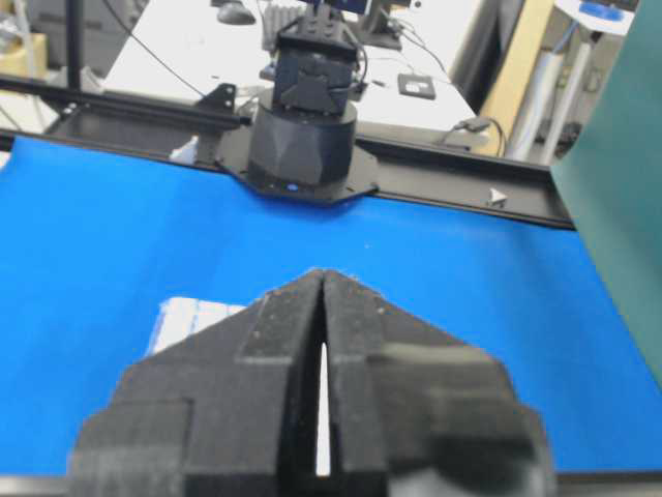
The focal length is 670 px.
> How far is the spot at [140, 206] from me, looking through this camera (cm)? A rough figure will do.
72 centimetres
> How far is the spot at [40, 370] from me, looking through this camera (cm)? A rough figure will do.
51 centimetres
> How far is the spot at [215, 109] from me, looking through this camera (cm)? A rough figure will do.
97 centimetres
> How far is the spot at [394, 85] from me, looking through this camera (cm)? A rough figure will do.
126 centimetres
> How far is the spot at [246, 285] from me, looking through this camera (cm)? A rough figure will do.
63 centimetres
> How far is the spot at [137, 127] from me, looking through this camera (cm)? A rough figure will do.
92 centimetres
